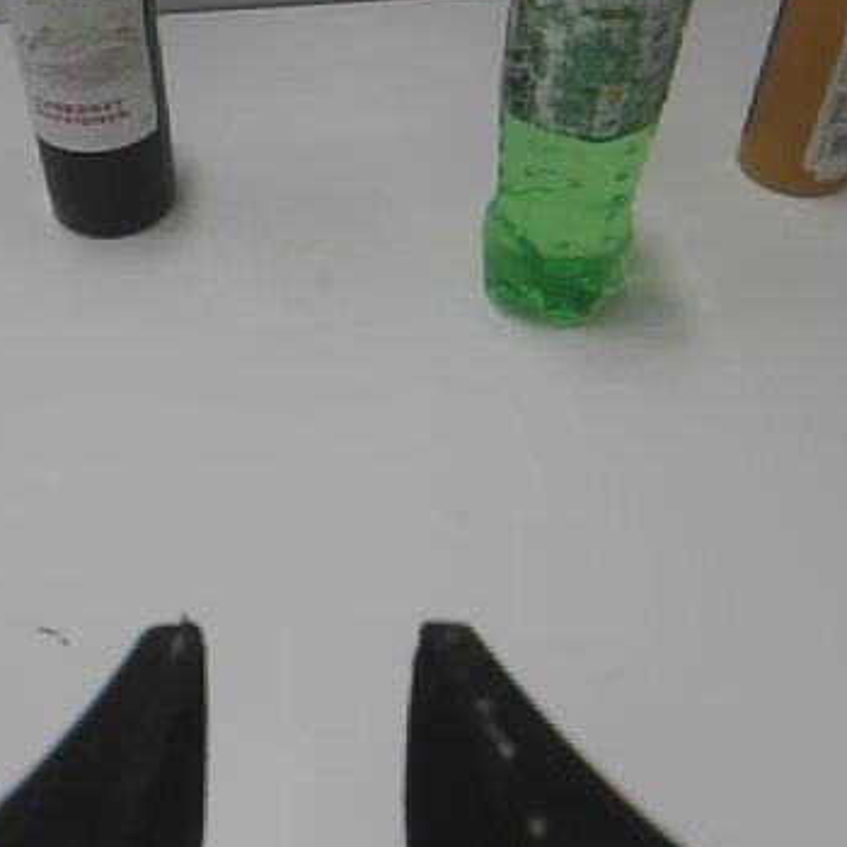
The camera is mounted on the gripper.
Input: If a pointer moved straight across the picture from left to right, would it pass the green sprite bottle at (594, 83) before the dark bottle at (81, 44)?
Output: no
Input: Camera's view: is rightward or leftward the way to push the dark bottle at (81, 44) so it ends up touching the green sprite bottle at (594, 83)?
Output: rightward
